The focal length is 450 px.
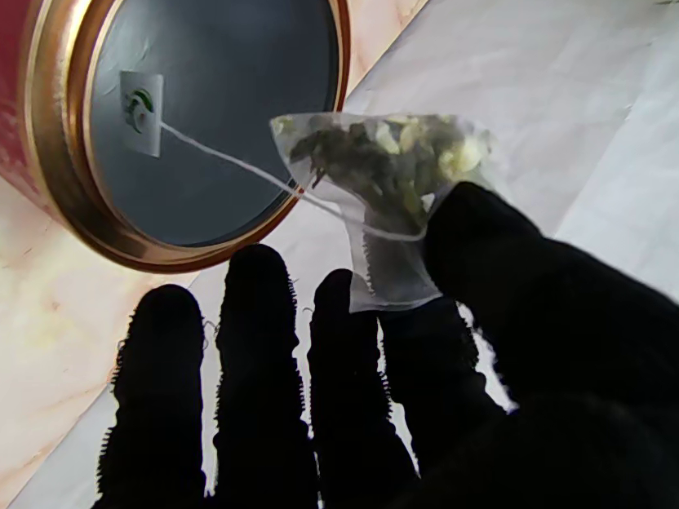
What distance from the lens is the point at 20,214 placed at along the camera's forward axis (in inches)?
10.09

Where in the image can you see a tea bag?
(384, 175)

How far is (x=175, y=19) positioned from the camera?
0.090 metres

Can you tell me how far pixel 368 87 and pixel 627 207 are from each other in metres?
0.280

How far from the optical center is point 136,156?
0.316 feet

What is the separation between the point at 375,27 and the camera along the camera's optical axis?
467 mm

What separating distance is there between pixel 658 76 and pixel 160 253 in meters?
0.466

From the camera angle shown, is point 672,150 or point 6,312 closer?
point 6,312

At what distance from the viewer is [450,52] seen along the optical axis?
0.479 m

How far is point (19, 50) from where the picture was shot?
75mm

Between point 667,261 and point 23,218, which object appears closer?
point 23,218

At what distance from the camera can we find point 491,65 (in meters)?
0.454

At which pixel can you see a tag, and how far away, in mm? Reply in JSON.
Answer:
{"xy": [139, 112], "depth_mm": 93}

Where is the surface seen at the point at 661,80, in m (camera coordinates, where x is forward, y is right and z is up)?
(0.395, 0.289, 0.156)

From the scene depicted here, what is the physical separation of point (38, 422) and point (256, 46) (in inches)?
13.67

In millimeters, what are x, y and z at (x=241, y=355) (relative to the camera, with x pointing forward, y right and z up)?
(114, -25, -26)

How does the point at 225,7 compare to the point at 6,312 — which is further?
the point at 6,312

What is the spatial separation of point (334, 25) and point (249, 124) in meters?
0.040

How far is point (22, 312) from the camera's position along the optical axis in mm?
283
